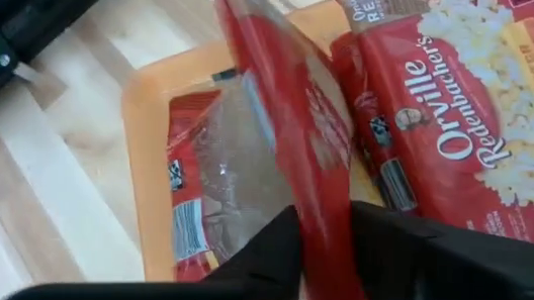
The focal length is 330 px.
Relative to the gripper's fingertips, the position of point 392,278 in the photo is lower.
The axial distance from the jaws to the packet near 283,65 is 0.023 m.
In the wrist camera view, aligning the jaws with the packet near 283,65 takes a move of 0.014 m to the left and 0.048 m up.
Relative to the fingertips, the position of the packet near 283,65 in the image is higher.
